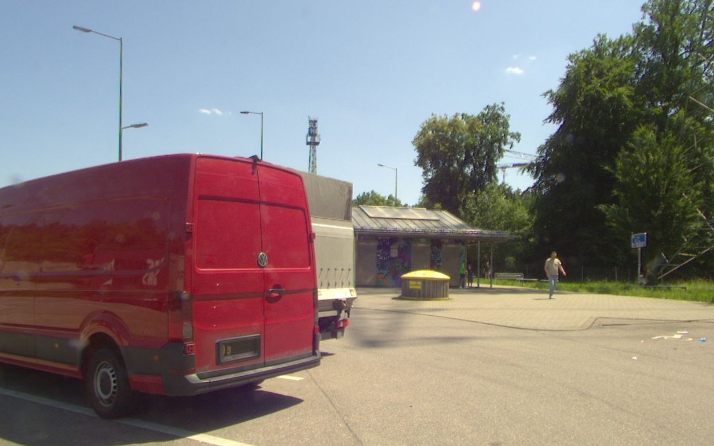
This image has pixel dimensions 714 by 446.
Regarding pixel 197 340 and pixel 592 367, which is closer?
pixel 197 340

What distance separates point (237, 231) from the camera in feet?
17.4

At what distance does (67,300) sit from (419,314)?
12.0 metres

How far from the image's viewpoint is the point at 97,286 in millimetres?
5501

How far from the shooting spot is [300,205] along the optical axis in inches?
241

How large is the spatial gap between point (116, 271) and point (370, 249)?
24.1 metres

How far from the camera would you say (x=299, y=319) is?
19.3 ft

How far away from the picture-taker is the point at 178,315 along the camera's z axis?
4.81m

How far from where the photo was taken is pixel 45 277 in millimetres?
6187

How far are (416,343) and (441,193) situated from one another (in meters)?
56.0

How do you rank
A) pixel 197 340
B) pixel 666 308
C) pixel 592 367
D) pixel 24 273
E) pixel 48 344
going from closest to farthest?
pixel 197 340 → pixel 48 344 → pixel 24 273 → pixel 592 367 → pixel 666 308

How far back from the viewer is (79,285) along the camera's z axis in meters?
5.71

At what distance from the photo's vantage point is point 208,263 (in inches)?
197

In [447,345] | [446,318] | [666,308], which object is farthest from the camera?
[666,308]

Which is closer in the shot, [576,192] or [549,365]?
[549,365]

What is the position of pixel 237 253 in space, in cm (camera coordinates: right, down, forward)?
(-115, 29, 528)

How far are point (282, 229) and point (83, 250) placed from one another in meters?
2.11

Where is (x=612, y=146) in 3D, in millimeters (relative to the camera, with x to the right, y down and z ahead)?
(23562, -6761, 51387)

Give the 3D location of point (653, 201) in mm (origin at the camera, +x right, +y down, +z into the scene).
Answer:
(16990, -1180, 31767)

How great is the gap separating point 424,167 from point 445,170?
14.3 ft

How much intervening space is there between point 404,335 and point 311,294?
6.18 metres

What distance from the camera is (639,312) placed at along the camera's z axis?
17056 mm

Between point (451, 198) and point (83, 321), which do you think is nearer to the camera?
point (83, 321)
